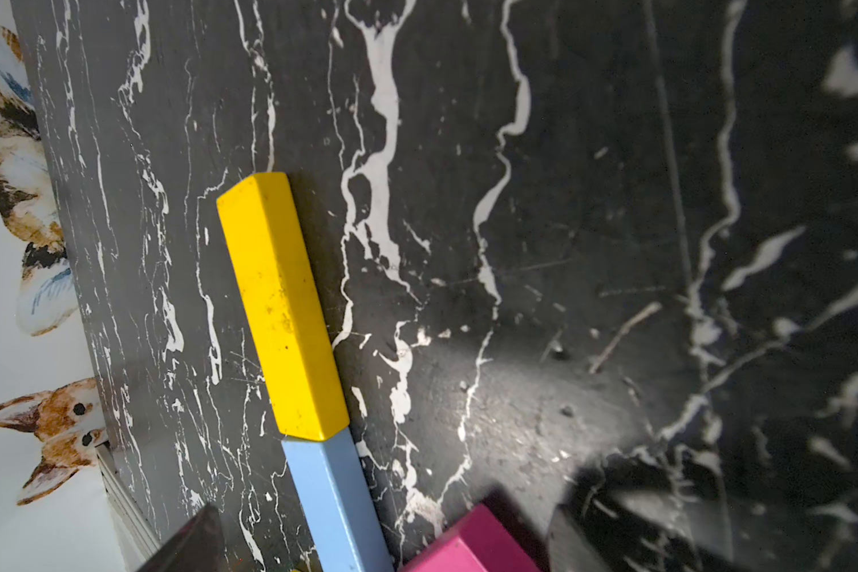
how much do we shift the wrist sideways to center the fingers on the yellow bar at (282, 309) left by 3.7 centimeters
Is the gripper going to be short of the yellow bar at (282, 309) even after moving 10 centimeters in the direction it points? no
